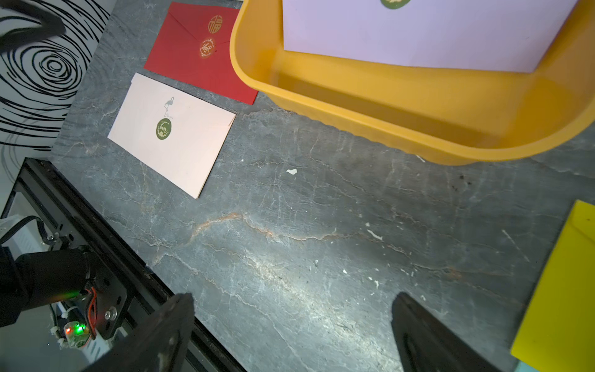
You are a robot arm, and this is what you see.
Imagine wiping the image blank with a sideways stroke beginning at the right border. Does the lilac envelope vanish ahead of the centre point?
Yes.
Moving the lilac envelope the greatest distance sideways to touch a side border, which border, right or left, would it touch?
Left.
